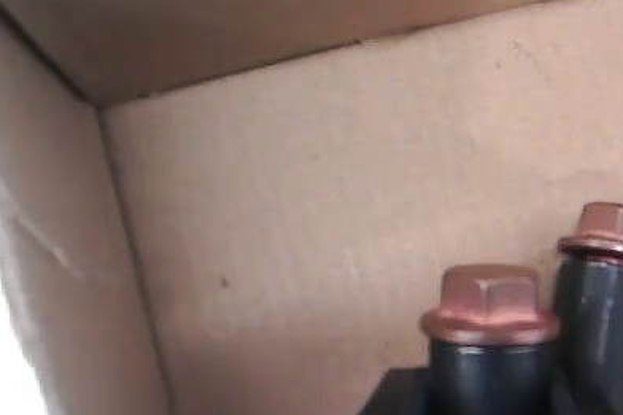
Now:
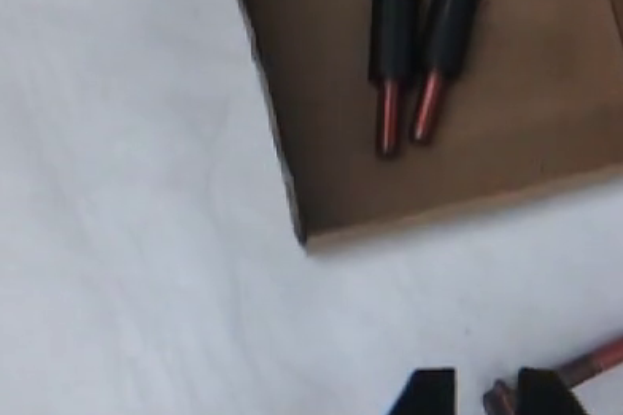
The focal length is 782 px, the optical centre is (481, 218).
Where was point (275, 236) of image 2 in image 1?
out of view
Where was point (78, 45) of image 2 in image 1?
out of view
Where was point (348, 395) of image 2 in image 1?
out of view
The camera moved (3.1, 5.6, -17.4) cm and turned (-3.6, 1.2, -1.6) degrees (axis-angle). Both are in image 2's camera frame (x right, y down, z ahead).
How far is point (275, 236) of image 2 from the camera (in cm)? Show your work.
In image 1: out of view, so can't triangulate
Depth ≈ 29.8 cm
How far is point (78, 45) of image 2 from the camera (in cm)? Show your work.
In image 1: out of view, so can't triangulate
Depth ≈ 30.2 cm
